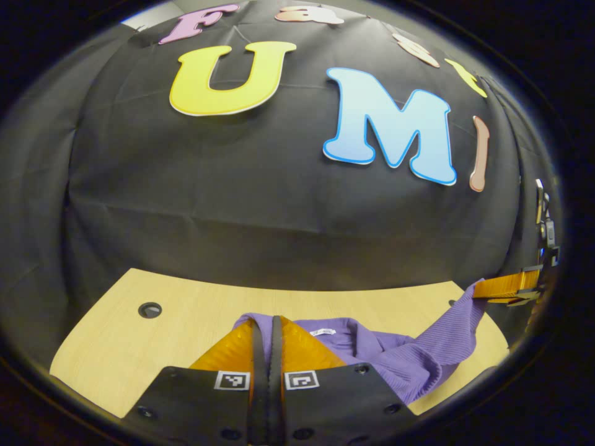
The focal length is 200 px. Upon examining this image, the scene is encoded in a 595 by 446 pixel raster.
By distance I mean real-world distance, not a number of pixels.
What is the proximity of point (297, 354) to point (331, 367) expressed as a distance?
22mm

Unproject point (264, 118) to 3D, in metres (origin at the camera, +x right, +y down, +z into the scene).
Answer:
(-0.070, -0.288, 0.412)

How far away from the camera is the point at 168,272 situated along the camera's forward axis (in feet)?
1.670

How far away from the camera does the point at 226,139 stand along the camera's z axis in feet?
1.377

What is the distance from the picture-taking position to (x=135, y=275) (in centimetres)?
41.5

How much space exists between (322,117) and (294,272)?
456 mm

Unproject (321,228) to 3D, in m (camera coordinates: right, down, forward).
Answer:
(0.060, 0.016, 0.479)

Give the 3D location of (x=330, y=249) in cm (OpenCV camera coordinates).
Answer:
(8.5, 7.8, 50.0)

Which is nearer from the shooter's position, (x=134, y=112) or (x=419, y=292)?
(x=134, y=112)

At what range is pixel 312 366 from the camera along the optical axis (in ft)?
0.242

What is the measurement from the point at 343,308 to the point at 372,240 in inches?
8.56

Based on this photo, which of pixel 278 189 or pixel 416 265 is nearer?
pixel 278 189

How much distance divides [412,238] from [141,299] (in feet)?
2.498

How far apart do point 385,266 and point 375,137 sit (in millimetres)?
406

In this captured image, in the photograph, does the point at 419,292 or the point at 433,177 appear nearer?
the point at 433,177

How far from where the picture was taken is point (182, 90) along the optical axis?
0.379 meters

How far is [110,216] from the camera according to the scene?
17.60 inches

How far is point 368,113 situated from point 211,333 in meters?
0.675

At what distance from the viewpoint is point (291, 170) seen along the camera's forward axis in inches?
17.37

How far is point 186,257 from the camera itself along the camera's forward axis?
0.494 meters

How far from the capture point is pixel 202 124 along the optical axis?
1.332 feet
